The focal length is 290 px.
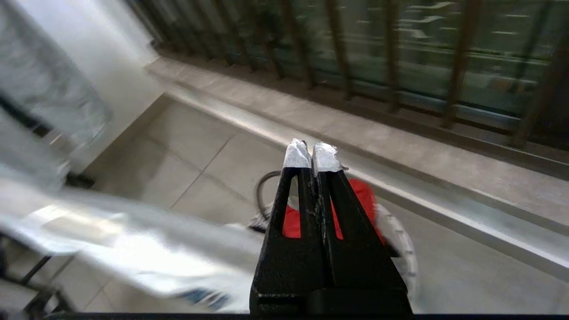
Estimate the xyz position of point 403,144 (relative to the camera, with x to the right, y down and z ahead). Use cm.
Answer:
(28.0, -3.8, 68.0)

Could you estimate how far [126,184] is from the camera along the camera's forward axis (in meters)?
1.386

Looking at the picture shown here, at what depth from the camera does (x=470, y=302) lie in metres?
0.661

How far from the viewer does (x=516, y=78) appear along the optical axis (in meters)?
0.490

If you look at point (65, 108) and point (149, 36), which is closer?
point (65, 108)

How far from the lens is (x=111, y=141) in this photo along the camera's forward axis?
58.97 inches

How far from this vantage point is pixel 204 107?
4.789 feet

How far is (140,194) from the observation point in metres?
1.315

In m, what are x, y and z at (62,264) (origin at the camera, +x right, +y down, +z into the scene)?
(-0.949, 0.443, 1.203)

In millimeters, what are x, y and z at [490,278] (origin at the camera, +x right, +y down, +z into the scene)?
(483, 280, 668)

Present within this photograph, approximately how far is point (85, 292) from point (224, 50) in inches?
41.63

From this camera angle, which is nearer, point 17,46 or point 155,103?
point 17,46

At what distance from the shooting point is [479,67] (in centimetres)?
51.2

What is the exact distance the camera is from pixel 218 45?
1027 mm

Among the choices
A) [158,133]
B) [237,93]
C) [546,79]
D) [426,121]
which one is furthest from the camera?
[158,133]

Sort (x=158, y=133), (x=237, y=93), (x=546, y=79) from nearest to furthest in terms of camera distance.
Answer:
(x=546, y=79) < (x=237, y=93) < (x=158, y=133)

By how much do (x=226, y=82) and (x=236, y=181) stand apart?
0.391 metres

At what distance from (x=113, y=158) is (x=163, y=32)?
740mm

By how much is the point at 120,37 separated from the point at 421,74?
1.313 m

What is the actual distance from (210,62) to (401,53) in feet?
2.593

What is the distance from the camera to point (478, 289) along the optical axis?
670mm

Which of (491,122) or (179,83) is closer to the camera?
(491,122)

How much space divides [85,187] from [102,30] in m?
0.777
